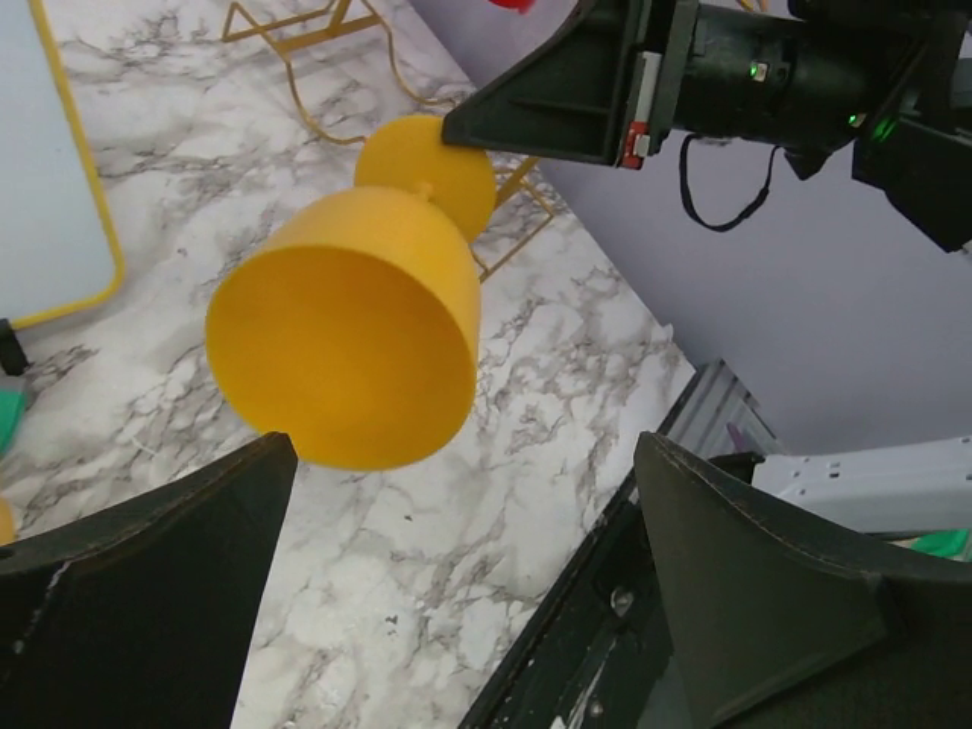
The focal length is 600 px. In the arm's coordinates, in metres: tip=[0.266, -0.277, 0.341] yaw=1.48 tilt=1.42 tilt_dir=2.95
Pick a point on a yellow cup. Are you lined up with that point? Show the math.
Yellow cup: at (342, 333)
Spot straight below the gripper: (210, 604)
Error right in the image: about -0.025 m, after correcting for the viewing angle (in raw pixels, the point is right of the landing spot)
Error up in the image: about 0.044 m
Image right, in the arm's axes = (cos(yaw), sin(yaw)) = (cos(1.48), sin(1.48)) = (0.091, 0.996)
Image up, in the arm's axes = (-sin(yaw), cos(yaw)) = (-0.996, 0.091)
Move = error right * image right + error up * image up = -0.025 * (0.091, 0.996) + 0.044 * (-0.996, 0.091) = (-0.046, -0.021) m
Goal = tip + move = (0.266, -0.277) + (-0.046, -0.021) = (0.220, -0.298) m
Distance to move = sqrt((-0.046)^2 + (-0.021)^2) = 0.051 m
Lined up (within 0.02 m)? 0.051 >= 0.02, so no
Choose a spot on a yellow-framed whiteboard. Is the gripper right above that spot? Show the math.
Yellow-framed whiteboard: at (63, 265)
Spot straight below the gripper: (210, 604)
Error right in the image: about -0.138 m
Error up in the image: about 0.180 m
Image right, in the arm's axes = (cos(yaw), sin(yaw)) = (cos(1.48), sin(1.48)) = (0.091, 0.996)
Image up, in the arm's axes = (-sin(yaw), cos(yaw)) = (-0.996, 0.091)
Move = error right * image right + error up * image up = -0.138 * (0.091, 0.996) + 0.180 * (-0.996, 0.091) = (-0.192, -0.121) m
Goal = tip + move = (0.266, -0.277) + (-0.192, -0.121) = (0.074, -0.398) m
Distance to move = sqrt((-0.192)^2 + (-0.121)^2) = 0.227 m
Lined up (within 0.02 m)? 0.227 >= 0.02, so no
